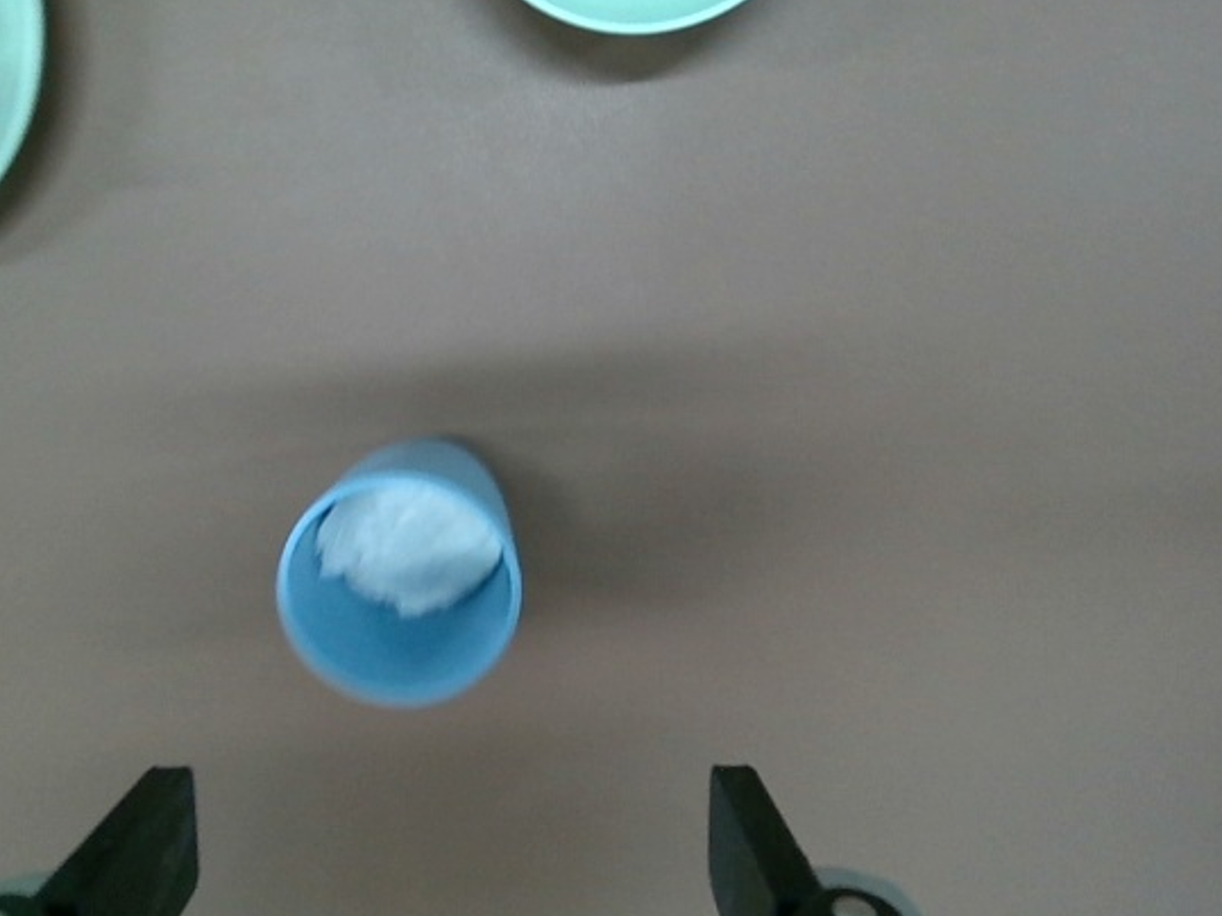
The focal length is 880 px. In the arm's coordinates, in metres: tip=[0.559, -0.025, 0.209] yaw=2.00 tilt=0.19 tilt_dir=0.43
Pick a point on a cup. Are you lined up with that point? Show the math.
Cup: at (384, 658)
Going straight down, the gripper lands at: (482, 488)
Error right in the image ≈ -0.037 m
Error up in the image ≈ -0.055 m
Image right, in the arm's axes = (cos(yaw), sin(yaw)) = (cos(2.00), sin(2.00)) = (-0.416, 0.909)
Image up, in the arm's axes = (-sin(yaw), cos(yaw)) = (-0.909, -0.416)
Move = error right * image right + error up * image up = -0.037 * (-0.416, 0.909) + (-0.055) * (-0.909, -0.416) = (0.065, -0.011) m
Target = tip + move = (0.559, -0.025) + (0.065, -0.011) = (0.624, -0.036) m
Length of the move = sqrt(0.065^2 + (-0.011)^2) = 0.066 m
Lined up (within 0.02 m)? 0.066 >= 0.02, so no
